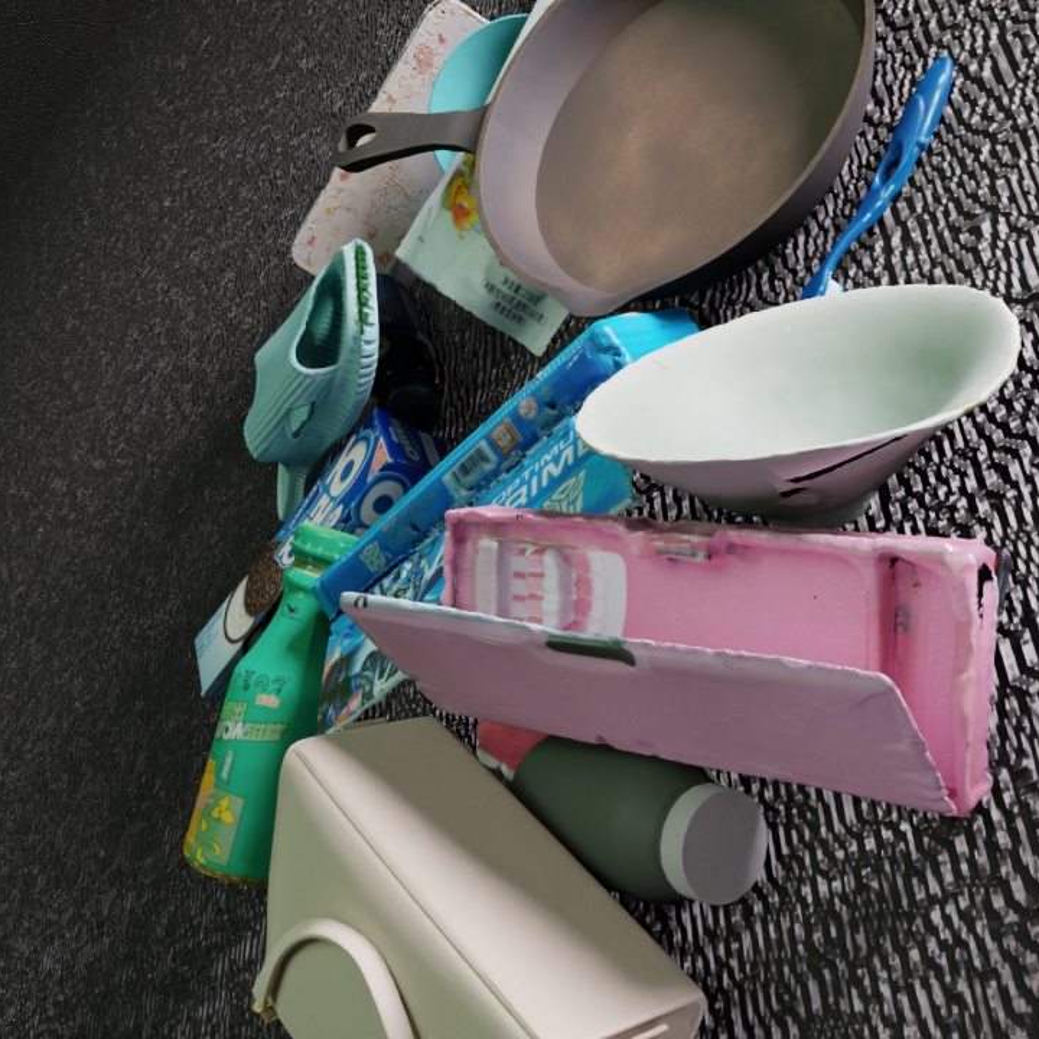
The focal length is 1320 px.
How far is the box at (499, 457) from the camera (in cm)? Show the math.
Edge pixels: (672, 308), (318, 729)
True span across the line of sight ≈ 27.7 cm
Span in pixels = sqrt((672 - 318)^2 + (729 - 308)^2) = 550 px
Depth = focal length * true span / span in pixels = 1320 * 27.7 / 550 = 66.5 cm
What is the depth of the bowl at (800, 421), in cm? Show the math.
Edge pixels: (579, 435), (1019, 323)
True span across the line of sight ≈ 18.0 cm
Span in pixels = sqrt((1019 - 579)^2 + (435 - 323)^2) = 454 px
Depth = focal length * true span / span in pixels = 1320 * 18.0 / 454 = 52.3 cm
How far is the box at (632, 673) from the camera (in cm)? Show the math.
Edge pixels: (342, 611), (996, 653)
True span across the line of sight ≈ 23.7 cm
Span in pixels = sqrt((996 - 342)^2 + (653 - 611)^2) = 655 px
Depth = focal length * true span / span in pixels = 1320 * 23.7 / 655 = 47.8 cm
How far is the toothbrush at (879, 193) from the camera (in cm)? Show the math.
Edge pixels: (952, 57), (820, 296)
True span across the line of sight ≈ 12.3 cm
Span in pixels = sqrt((952 - 820)^2 + (296 - 57)^2) = 273 px
Depth = focal length * true span / span in pixels = 1320 * 12.3 / 273 = 59.5 cm
